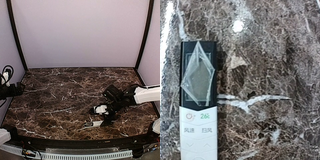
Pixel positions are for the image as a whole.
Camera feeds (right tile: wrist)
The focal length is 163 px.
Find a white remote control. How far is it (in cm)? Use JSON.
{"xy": [198, 118], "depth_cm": 11.9}
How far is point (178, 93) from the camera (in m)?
0.144
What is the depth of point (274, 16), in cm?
15.3
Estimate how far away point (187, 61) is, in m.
0.121
